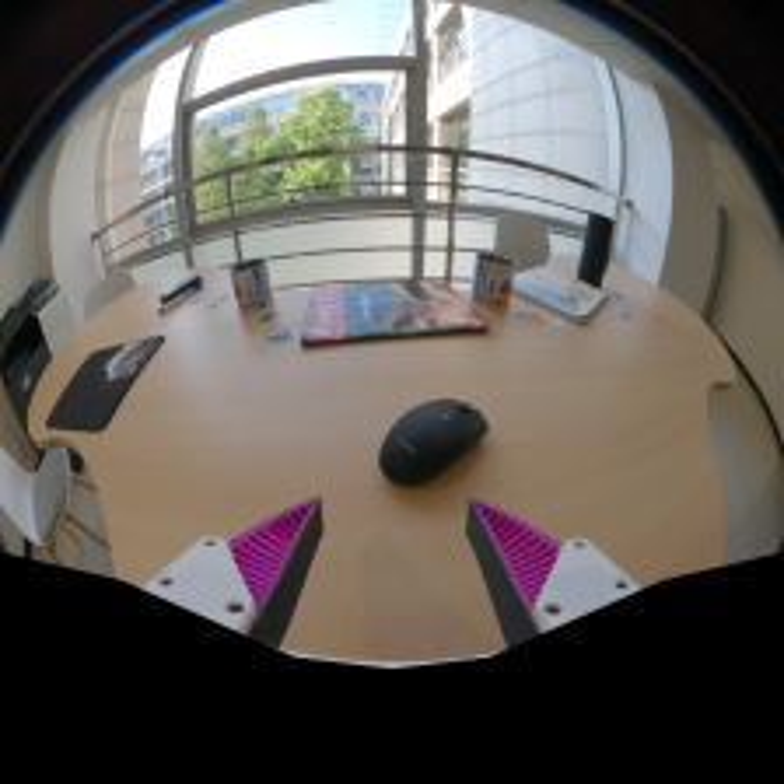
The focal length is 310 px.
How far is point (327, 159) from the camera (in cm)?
133.9
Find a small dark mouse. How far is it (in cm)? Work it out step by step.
Location: (432, 435)
Endpoints: (406, 413), (450, 463)
Span in pixels = √((450 − 406)² + (463 − 413)²) = 67 px
Actual span ≈ 5.7 cm
Distance from the camera = focal length × actual span / span in pixels = 310 × 5.7 / 67 = 26.4 cm
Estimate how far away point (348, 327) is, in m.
0.438
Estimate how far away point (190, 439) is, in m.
0.282
